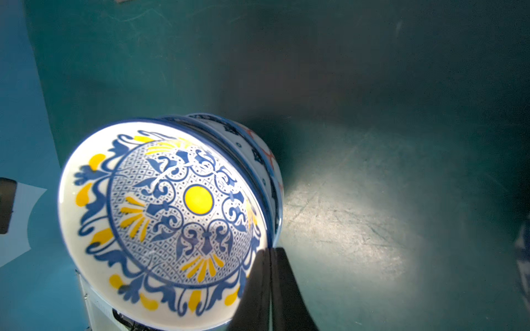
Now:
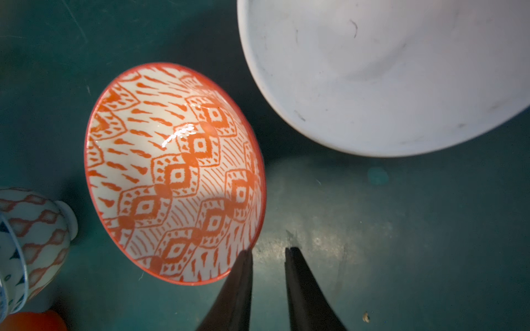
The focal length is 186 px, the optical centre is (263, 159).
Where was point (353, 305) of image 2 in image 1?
out of view
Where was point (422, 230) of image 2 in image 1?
out of view
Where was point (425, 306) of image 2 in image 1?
out of view
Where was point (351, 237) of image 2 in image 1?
out of view
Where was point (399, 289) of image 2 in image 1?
out of view
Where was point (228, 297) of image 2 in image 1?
on the gripper
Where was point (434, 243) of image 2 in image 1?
out of view
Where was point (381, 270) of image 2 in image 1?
out of view
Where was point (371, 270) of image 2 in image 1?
out of view
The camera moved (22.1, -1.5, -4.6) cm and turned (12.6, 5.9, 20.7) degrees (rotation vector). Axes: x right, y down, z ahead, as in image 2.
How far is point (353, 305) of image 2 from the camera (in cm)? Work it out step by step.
In image 1: out of view, so can't triangulate
Estimated depth ≈ 14.8 cm
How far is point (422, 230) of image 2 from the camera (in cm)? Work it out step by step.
In image 1: out of view, so can't triangulate
Estimated depth ≈ 12.8 cm
